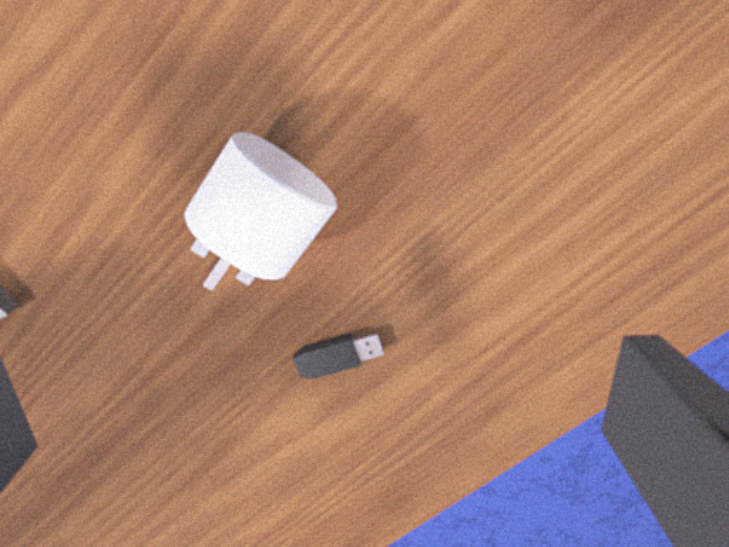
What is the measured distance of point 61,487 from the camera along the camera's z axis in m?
0.28

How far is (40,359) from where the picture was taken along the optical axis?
0.782ft

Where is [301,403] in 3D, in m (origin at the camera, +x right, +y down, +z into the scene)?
(-0.033, 0.068, 0.252)

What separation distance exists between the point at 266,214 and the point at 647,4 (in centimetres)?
15.8

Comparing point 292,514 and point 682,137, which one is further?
point 292,514

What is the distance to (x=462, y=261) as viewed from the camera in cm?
21.9

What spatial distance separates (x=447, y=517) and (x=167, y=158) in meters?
1.71

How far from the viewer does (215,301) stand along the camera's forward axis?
0.23m

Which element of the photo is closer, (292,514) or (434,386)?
(434,386)

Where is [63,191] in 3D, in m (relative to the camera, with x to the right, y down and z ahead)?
(-0.127, -0.034, 0.203)

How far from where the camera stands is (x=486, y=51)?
18.3 cm

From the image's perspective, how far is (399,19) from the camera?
17.8 cm

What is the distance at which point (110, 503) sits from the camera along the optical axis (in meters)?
0.28

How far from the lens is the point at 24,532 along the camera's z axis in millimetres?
291

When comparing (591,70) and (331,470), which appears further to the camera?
(331,470)

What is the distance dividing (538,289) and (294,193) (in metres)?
0.13

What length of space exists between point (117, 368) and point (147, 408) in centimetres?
2.7
